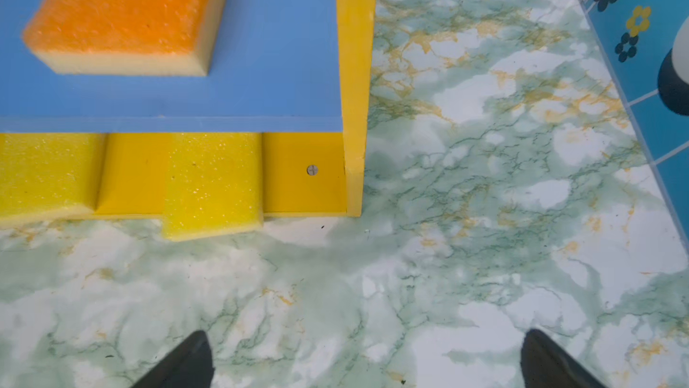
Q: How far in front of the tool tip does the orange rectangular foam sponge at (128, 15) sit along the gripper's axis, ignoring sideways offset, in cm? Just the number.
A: 9.5
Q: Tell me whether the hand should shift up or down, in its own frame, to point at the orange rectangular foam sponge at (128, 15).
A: up
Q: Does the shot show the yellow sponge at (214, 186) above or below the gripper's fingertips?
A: above
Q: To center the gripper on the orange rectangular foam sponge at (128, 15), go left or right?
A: left
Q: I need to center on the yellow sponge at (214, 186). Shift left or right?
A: left
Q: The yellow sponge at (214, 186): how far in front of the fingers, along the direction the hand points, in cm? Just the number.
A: 15.4
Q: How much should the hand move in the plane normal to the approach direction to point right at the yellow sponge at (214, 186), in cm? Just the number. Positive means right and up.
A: -11.3, -3.7
